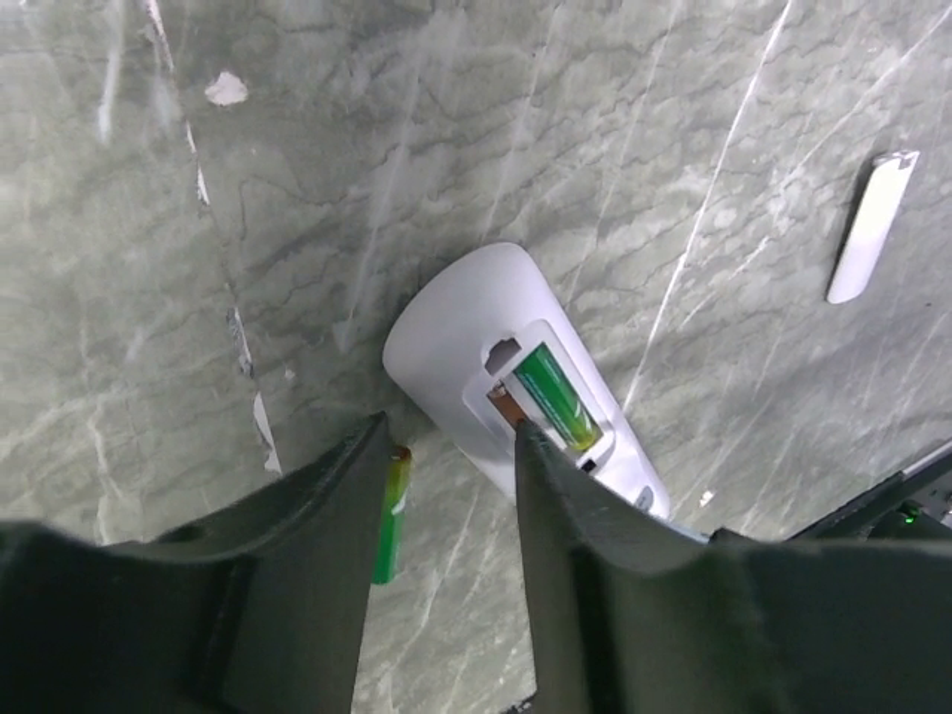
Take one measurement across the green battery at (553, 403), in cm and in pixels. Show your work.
Physical size: about 1.0 cm
Opposite edges: (543, 411), (573, 390)
Apparent size = sqrt((573 - 543)^2 + (411 - 390)^2) = 37 px
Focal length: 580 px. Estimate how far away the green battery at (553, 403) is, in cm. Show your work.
Distance = focal length * physical size / apparent size = 580 * 1.0 / 37 = 15.7 cm
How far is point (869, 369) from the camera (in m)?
0.29
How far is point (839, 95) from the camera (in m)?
0.19
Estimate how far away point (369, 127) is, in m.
0.12
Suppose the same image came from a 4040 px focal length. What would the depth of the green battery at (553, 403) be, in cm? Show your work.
Distance = focal length * physical size / apparent size = 4040 * 1.0 / 37 = 109.2 cm
